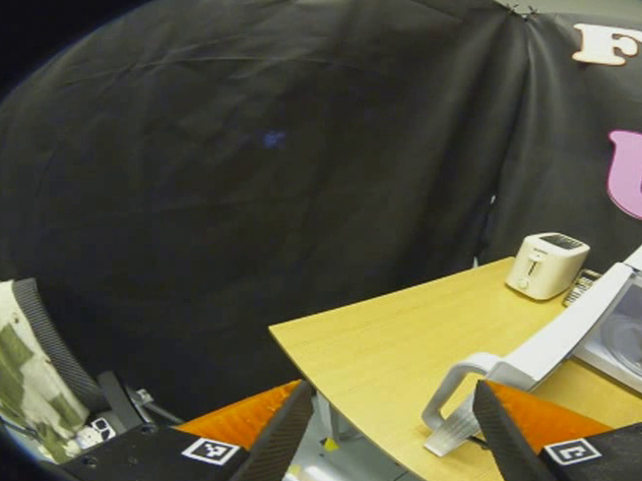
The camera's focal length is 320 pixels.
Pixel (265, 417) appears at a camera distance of 4 inches.
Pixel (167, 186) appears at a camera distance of 20 inches.
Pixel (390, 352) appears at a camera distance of 17 inches.
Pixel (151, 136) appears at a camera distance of 18 inches.
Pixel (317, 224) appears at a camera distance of 26 inches.
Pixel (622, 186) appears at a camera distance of 19 inches.
